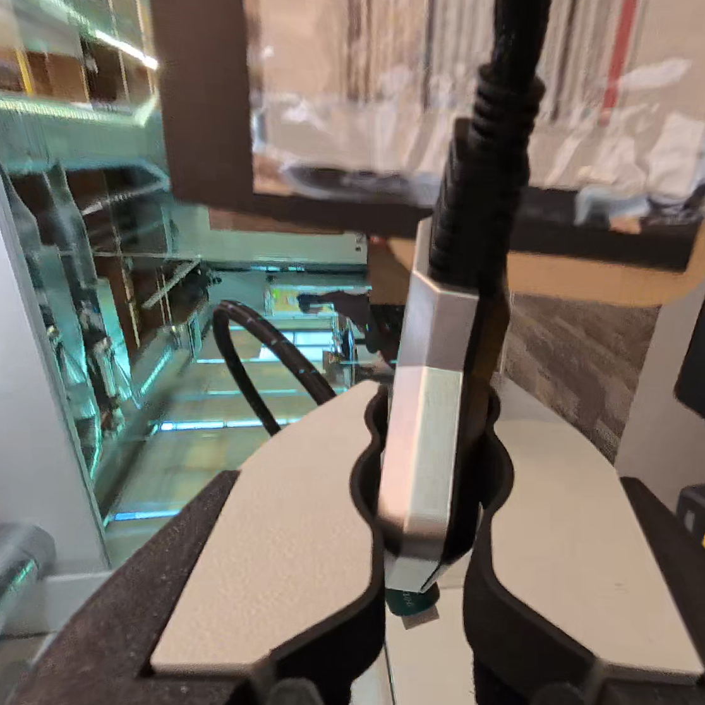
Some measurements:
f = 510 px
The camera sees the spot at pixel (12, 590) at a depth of 275 cm.
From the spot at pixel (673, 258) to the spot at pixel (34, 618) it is 386 cm.
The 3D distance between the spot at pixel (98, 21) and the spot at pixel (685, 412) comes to 465 cm.
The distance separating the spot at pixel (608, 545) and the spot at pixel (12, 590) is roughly 341 cm.
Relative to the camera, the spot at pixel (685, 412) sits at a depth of 50 cm.
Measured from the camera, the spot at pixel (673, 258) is 33 cm away.
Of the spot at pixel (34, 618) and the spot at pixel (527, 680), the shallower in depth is the spot at pixel (527, 680).
